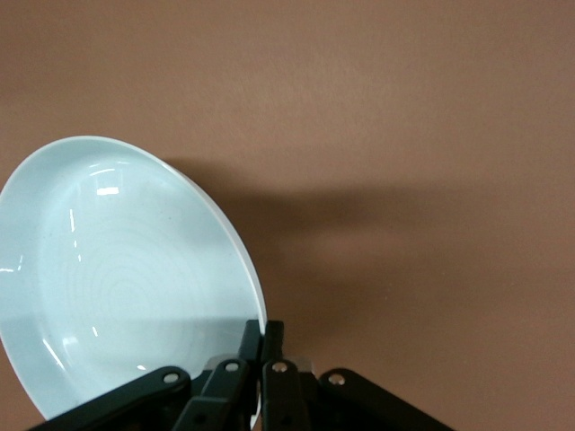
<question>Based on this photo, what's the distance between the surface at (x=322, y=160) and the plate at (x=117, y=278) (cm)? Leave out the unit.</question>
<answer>14.5</answer>
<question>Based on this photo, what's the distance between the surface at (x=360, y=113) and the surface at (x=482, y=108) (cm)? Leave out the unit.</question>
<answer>7.7</answer>
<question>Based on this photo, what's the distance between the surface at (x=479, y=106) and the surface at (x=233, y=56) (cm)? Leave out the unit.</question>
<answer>16.1</answer>
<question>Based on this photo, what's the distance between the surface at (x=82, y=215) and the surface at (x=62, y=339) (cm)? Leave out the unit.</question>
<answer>8.3</answer>
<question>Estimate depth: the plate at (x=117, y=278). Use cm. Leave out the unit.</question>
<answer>20.0</answer>
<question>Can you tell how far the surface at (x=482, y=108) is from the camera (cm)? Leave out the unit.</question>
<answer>22.0</answer>
